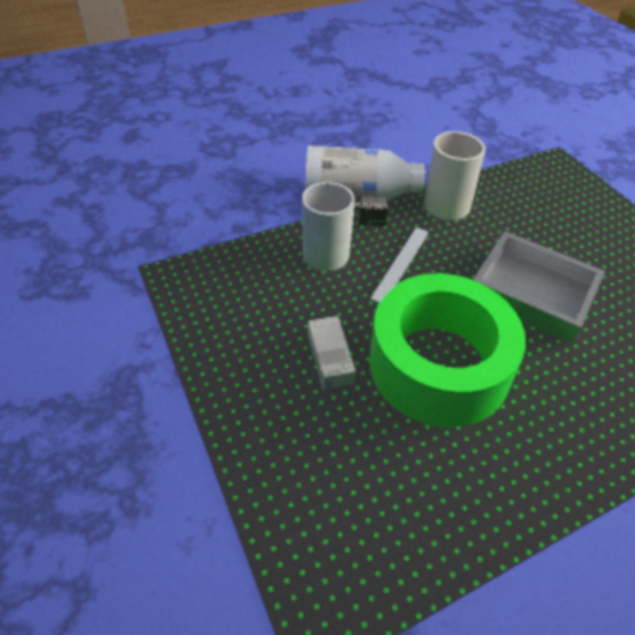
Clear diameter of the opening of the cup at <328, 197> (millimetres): 42mm
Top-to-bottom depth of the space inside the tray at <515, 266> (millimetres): 18mm
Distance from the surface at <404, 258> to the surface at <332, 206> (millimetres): 84mm
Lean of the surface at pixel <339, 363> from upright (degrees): 89°
